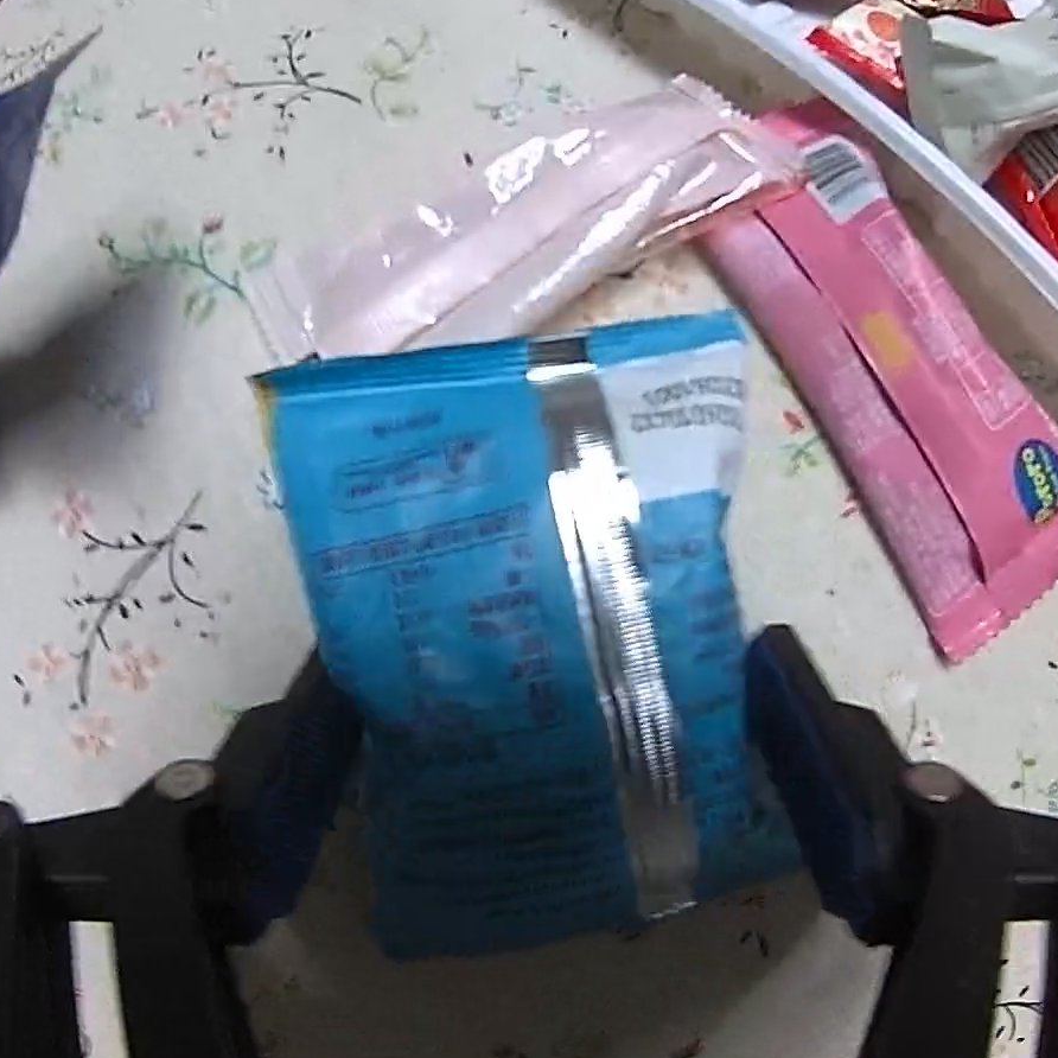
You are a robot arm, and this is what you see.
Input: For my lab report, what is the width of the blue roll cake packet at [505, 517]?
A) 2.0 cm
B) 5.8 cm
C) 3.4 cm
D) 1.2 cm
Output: B) 5.8 cm
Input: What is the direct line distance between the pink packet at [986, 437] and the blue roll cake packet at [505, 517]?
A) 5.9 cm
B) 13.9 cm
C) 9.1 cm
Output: C) 9.1 cm
